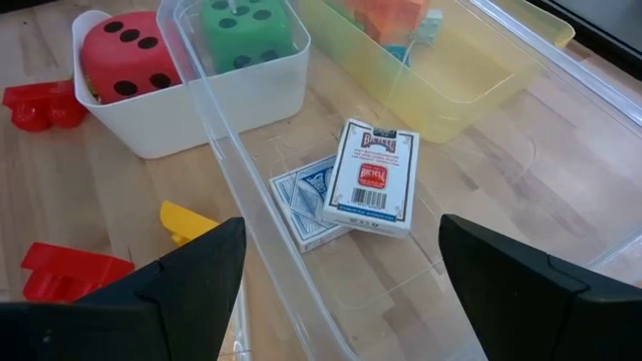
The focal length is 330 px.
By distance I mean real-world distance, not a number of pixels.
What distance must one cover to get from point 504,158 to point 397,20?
0.181 meters

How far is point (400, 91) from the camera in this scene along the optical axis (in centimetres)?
32.1

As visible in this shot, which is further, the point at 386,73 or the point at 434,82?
the point at 434,82

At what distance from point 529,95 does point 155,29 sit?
39.2 centimetres

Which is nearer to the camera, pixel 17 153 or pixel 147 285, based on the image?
pixel 147 285

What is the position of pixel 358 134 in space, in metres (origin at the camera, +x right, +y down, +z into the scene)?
(0.033, -0.039, 0.281)

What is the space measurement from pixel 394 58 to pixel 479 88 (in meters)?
0.132

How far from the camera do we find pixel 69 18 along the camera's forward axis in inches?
17.11

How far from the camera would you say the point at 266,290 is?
251 mm

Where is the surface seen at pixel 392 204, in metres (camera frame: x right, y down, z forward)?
(0.055, 0.018, 0.246)

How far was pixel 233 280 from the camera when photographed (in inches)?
3.67

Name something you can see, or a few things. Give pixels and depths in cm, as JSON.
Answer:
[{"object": "green die", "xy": [246, 20], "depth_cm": 29.6}, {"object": "red die", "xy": [130, 57], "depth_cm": 26.9}, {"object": "white bin", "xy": [231, 107], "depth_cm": 29.5}]

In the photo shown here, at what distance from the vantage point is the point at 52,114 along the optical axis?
31.7 centimetres

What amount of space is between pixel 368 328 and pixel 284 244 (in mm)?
91

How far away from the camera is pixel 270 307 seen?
24.5 centimetres

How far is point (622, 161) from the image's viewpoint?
319 mm

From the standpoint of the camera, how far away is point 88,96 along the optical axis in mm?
265
